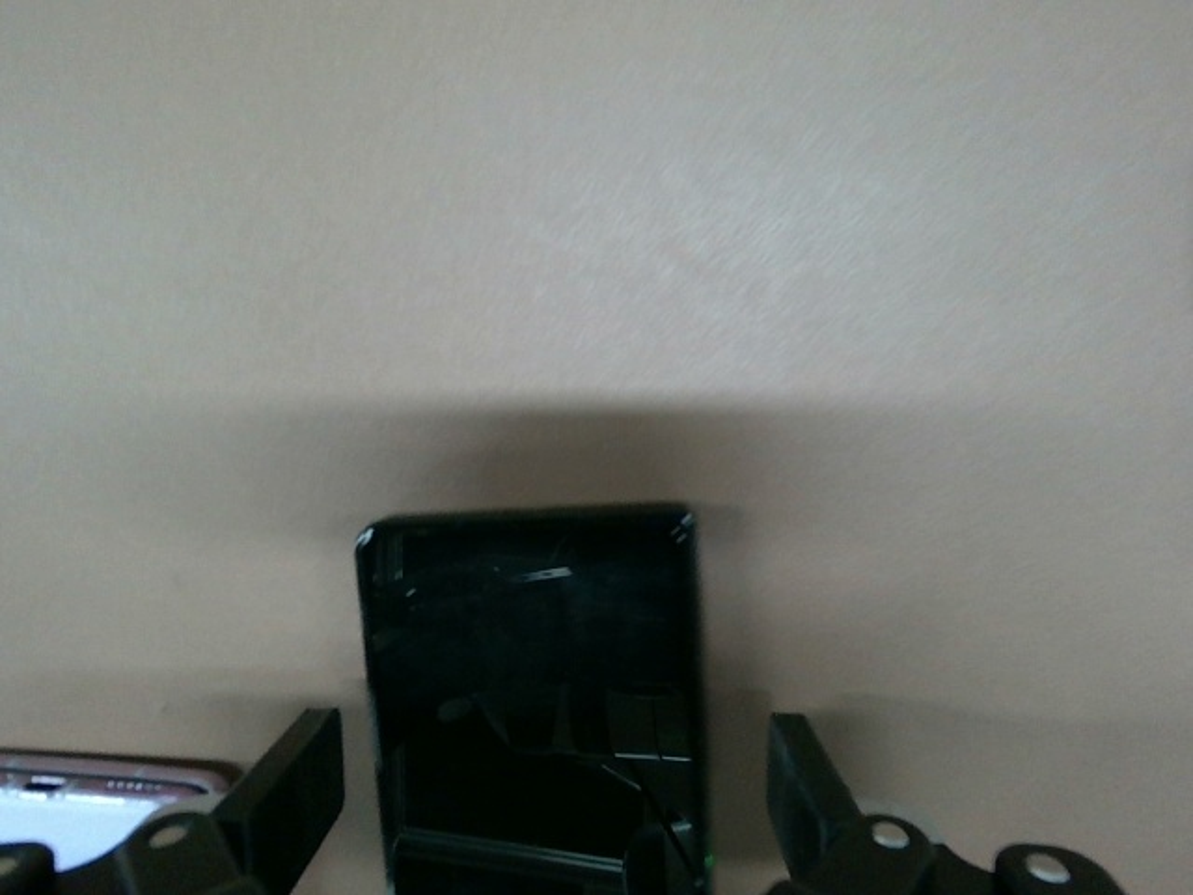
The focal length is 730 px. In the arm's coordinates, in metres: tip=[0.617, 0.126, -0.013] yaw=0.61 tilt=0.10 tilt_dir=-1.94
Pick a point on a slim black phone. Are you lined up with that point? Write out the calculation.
Slim black phone: at (535, 700)
Going straight down, the gripper lands at: (557, 728)
Gap right in the image ≈ -0.001 m
Gap up in the image ≈ 0.014 m
Image right, in the arm's axes = (cos(yaw), sin(yaw)) = (cos(0.61), sin(0.61)) = (0.820, 0.573)
Image up, in the arm's axes = (-sin(yaw), cos(yaw)) = (-0.573, 0.820)
Move = gap right * image right + gap up * image up = -0.001 * (0.820, 0.573) + 0.014 * (-0.573, 0.820) = (-0.009, 0.011) m
New position = tip + move = (0.617, 0.126) + (-0.009, 0.011) = (0.608, 0.137) m
Distance to move = sqrt((-0.009)^2 + 0.011^2) = 0.014 m
Lined up (within 0.02 m)? 0.014 < 0.02, so yes
